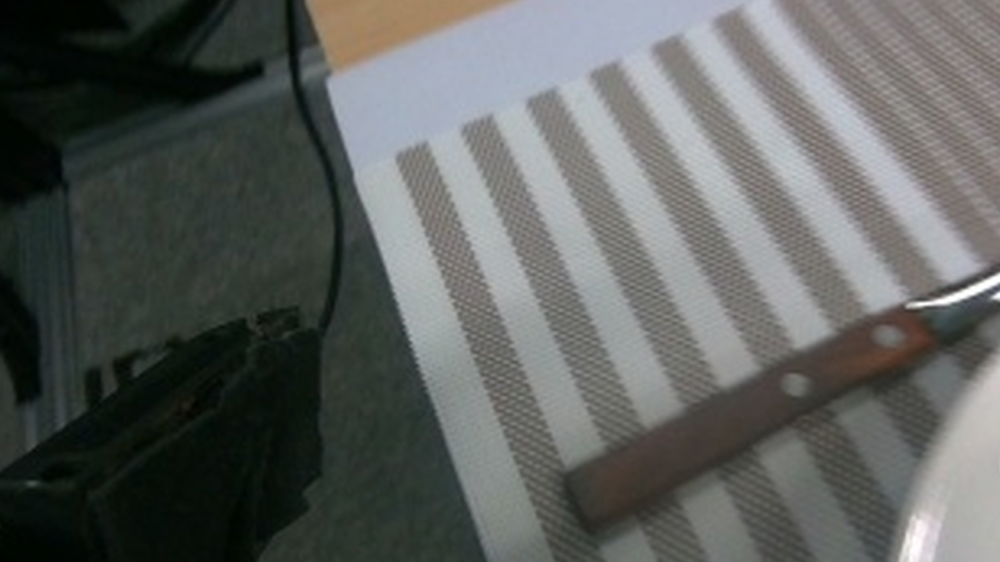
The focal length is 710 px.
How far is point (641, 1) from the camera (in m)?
0.242
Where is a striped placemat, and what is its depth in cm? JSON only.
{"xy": [647, 229], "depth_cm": 20.5}
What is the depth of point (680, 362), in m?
0.188
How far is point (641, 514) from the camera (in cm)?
17.3
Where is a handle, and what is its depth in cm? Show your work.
Location: (625, 482)
Edge pixels: (576, 506), (927, 321)
Span in pixels = sqrt((927 - 576)^2 + (506 - 321)^2) = 397 px
Actual span: about 10.3 cm
Depth = focal length * actual span / span in pixels = 710 * 10.3 / 397 = 18.4 cm
